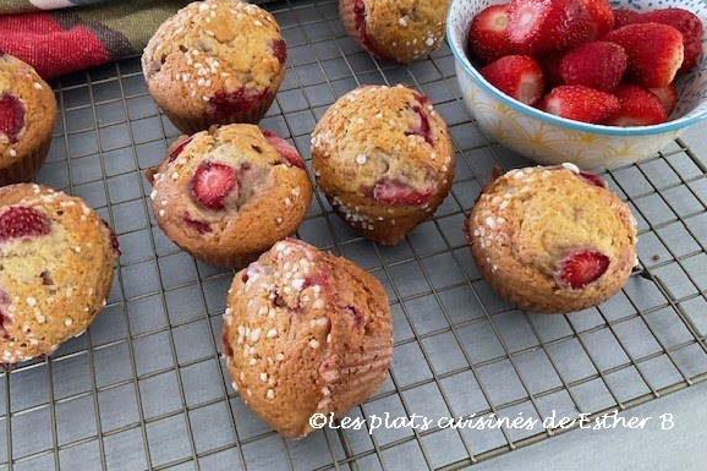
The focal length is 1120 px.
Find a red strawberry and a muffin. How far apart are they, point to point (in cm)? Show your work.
Red strawberry: pixel (546, 18), depth ≈ 49.0 cm
Muffin: pixel (305, 337), depth ≈ 41.5 cm
Gap across the image ≈ 16.6 cm
Depth gap = 49.0 - 41.5 = 7.5 cm
Total distance = √(gap across the image² + depth gap²) = √(16.6² + 7.5²) = 18.2 cm
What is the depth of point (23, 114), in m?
0.49
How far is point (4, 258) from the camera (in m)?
0.44
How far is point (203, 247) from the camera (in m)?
0.46
